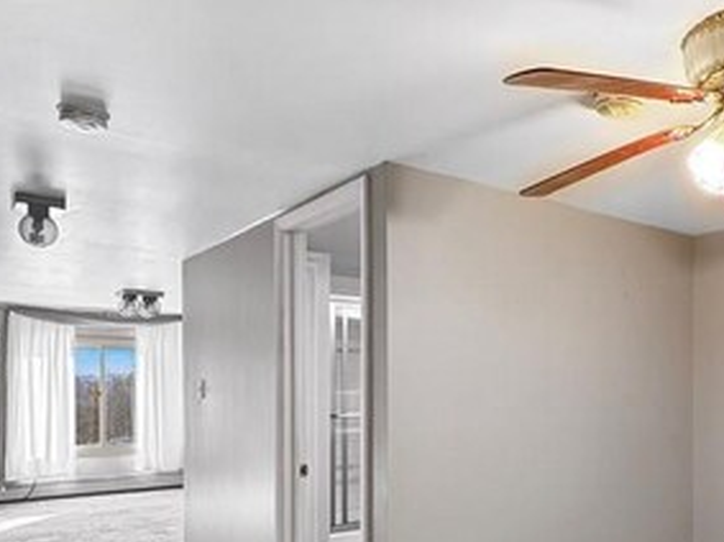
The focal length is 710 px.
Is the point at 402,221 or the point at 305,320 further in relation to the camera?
the point at 305,320

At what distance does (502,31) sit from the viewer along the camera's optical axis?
168 cm

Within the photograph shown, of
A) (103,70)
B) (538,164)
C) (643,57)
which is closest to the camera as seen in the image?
(643,57)

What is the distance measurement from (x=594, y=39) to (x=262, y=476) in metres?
2.60

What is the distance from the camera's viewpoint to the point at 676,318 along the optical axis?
3423mm

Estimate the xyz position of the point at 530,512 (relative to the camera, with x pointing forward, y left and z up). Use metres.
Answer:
(2.79, -0.71, -1.01)

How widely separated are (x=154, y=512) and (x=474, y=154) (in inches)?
235

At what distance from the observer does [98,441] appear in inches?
343

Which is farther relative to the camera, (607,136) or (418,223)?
(418,223)

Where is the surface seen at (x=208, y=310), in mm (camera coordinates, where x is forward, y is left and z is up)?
(4358, 844, -264)

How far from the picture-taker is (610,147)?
92.3 inches

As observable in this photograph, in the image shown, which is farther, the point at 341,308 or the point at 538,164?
the point at 341,308

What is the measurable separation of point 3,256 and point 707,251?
4.38 m

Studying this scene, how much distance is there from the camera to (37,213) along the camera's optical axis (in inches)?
132

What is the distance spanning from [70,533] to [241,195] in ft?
14.8

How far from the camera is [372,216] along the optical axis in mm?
2758

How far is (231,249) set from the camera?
13.4 feet

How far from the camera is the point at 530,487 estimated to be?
111 inches

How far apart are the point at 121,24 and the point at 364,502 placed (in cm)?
170

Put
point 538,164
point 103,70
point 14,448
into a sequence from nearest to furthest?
point 103,70 → point 538,164 → point 14,448

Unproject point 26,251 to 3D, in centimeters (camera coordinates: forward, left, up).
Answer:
(494, 199, 5)

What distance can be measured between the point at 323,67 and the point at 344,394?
9.75 feet

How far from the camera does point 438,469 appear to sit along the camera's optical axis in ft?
8.58
